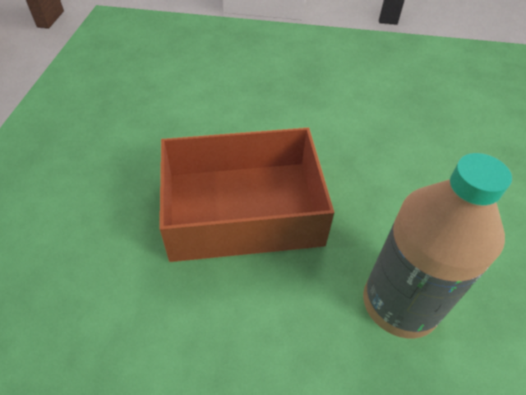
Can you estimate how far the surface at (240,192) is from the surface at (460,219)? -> ~24.2 cm.
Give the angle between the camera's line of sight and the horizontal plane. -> ~51 deg.
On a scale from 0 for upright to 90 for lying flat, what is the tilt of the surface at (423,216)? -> ~31 deg.
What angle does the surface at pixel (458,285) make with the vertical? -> ~0 deg.
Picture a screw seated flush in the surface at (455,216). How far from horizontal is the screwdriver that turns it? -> ~32 deg.
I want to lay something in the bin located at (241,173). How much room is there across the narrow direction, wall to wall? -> ~10.5 cm.
